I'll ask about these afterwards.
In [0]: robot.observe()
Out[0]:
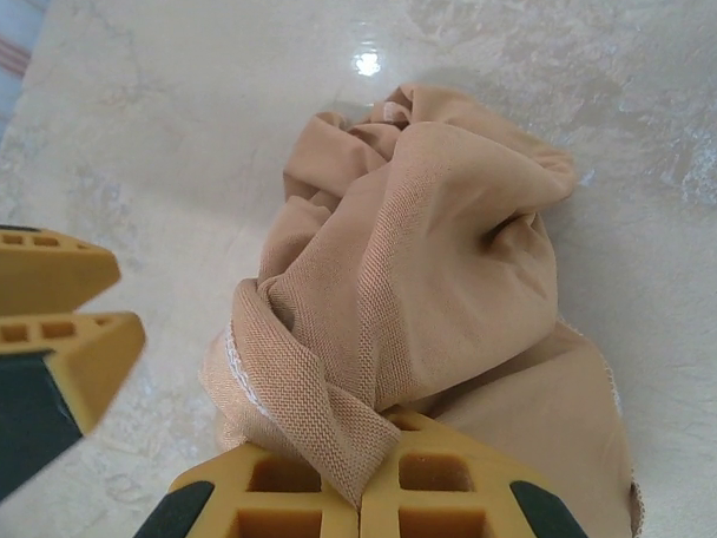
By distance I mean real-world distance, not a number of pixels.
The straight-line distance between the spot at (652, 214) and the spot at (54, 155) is 21 inches.
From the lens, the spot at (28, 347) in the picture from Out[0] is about 6 inches away.
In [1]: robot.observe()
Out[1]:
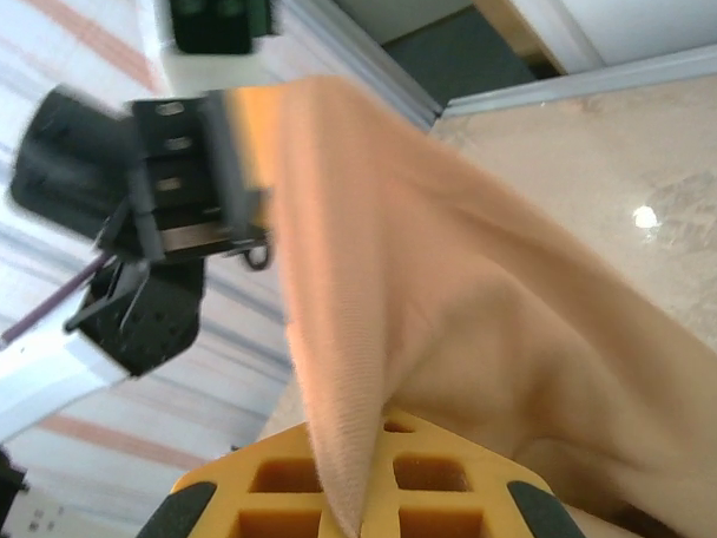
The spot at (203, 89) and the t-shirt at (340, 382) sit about 7 inches from each other.
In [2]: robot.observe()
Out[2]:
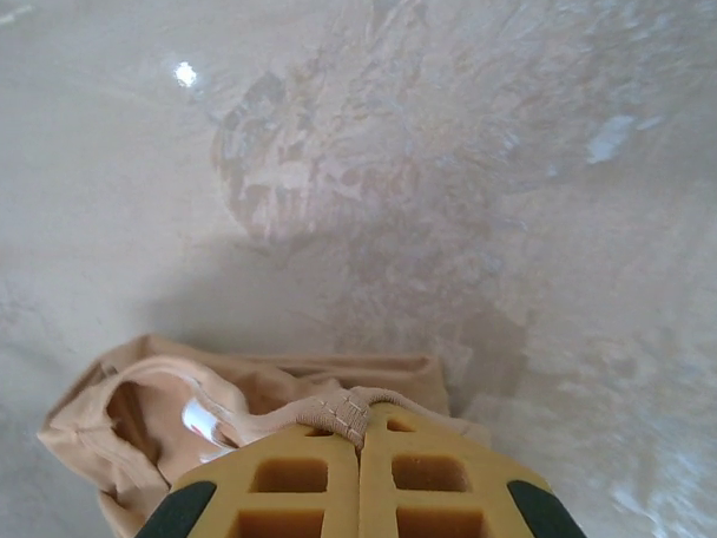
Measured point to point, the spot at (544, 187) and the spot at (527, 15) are 2 inches apart.
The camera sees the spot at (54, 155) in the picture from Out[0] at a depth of 18 inches.
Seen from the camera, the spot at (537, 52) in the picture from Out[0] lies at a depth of 11 inches.
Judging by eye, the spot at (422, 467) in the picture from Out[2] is 3 inches from the camera.
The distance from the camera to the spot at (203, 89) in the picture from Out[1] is 8 inches.
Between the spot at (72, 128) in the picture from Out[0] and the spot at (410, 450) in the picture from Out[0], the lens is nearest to the spot at (410, 450) in the picture from Out[0].
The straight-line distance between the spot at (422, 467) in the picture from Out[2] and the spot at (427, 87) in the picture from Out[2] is 5 inches.
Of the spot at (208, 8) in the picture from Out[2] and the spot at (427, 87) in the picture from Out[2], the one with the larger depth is the spot at (208, 8) in the picture from Out[2].
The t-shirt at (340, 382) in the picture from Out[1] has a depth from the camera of 3 inches.
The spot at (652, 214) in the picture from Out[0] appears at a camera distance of 9 inches.
